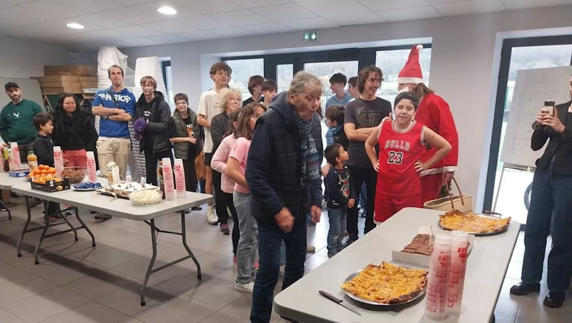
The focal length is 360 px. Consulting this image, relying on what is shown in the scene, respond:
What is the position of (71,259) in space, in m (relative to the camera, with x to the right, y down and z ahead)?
(-1.89, 0.86, 3.21)

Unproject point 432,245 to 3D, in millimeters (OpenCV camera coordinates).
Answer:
(540, 310, 1344)

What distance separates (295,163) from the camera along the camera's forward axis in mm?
1750

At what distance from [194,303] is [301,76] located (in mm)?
1723

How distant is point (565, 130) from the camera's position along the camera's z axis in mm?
2193

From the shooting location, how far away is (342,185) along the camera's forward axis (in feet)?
9.52

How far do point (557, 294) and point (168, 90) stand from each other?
6.65 meters

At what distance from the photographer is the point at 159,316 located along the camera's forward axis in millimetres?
2330

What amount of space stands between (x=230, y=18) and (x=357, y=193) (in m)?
2.65

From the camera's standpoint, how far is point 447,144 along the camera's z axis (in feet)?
7.66

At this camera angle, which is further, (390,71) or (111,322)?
(390,71)

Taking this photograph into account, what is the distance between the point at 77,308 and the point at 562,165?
324 centimetres

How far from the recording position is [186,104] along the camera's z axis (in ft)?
14.1

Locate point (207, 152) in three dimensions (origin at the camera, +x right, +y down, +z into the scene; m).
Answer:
(-0.83, -0.09, 3.85)

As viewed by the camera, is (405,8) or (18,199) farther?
(18,199)

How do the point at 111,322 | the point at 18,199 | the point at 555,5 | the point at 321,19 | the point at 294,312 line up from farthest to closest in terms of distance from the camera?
the point at 18,199 > the point at 321,19 > the point at 555,5 > the point at 111,322 > the point at 294,312

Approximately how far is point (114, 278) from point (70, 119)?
215 cm

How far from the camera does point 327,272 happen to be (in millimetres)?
1230

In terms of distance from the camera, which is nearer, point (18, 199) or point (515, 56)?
point (515, 56)

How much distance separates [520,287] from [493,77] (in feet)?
7.66

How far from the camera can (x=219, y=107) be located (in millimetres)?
3557

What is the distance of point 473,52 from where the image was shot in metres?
3.92

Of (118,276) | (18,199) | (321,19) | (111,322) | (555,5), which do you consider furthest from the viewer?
(18,199)
